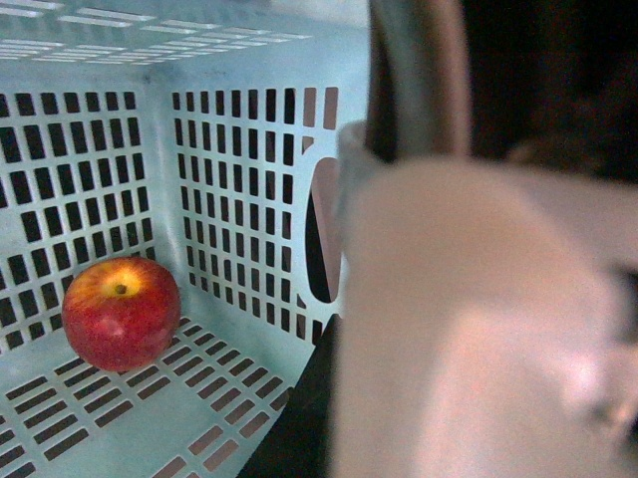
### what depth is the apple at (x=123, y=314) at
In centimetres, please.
Roughly 26.7 cm from the viewpoint.

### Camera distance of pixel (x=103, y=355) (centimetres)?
26.7 cm or so.

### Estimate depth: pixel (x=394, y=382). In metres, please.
That's 0.088 m.

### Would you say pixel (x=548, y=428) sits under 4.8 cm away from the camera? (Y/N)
N

